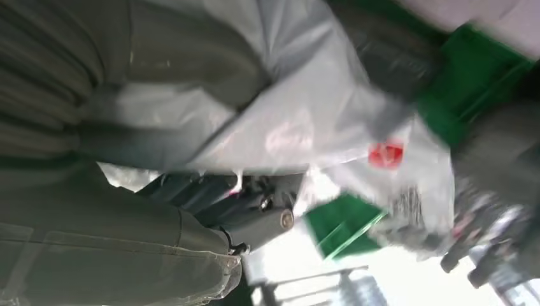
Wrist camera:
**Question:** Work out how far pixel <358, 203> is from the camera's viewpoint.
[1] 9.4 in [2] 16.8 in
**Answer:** [2] 16.8 in

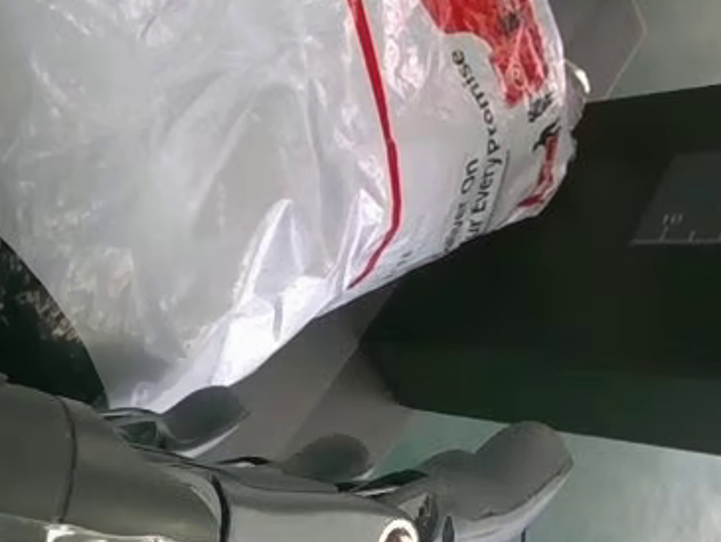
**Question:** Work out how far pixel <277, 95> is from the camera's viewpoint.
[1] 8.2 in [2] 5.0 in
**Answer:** [1] 8.2 in

